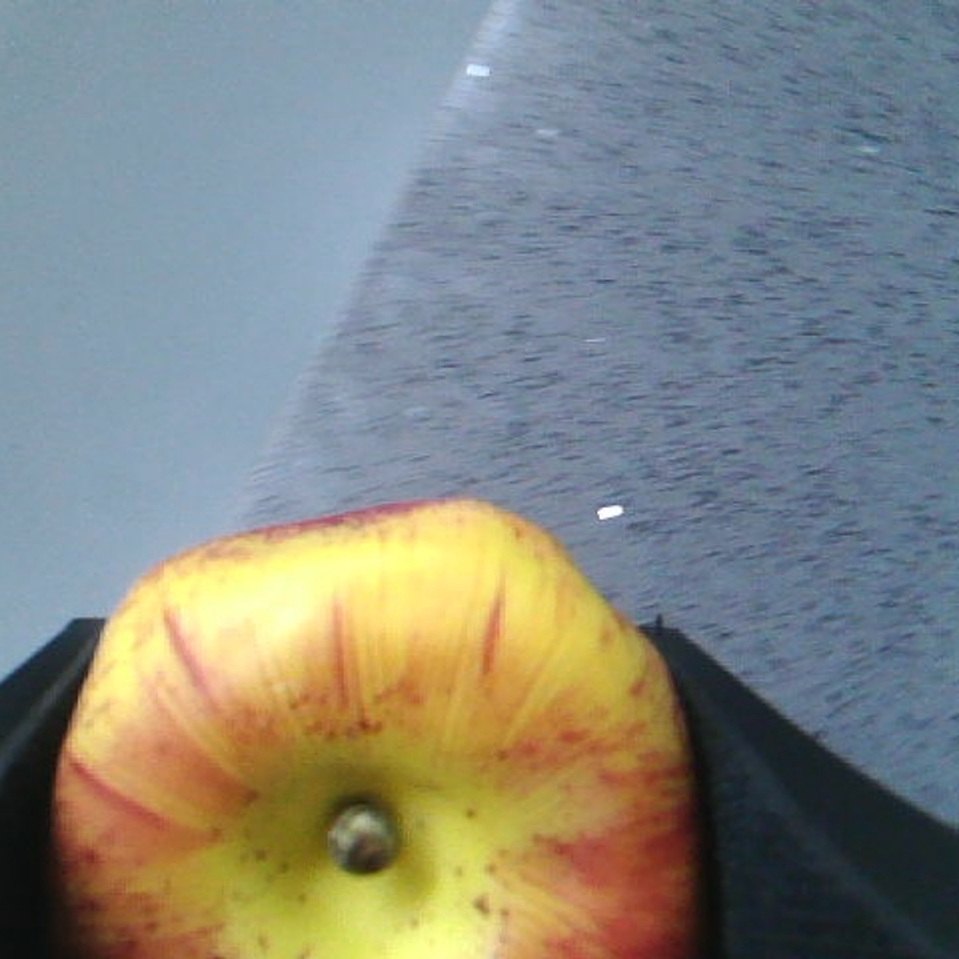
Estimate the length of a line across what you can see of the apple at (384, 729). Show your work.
Actual size ~ 5.8 cm
Endpoints: (70, 729), (684, 729)
Size in the image = 684 - 70 = 614 px
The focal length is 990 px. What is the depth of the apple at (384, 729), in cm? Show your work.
Distance = focal length * actual size / size in the image = 990 * 5.8 / 614 = 9.4 cm
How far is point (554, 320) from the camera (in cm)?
26.0
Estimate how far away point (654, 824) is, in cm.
9.1
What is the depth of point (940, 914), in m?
0.066
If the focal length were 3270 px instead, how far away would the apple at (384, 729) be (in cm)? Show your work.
Distance = focal length * actual size / size in the image = 3270 * 5.8 / 614 = 30.9 cm
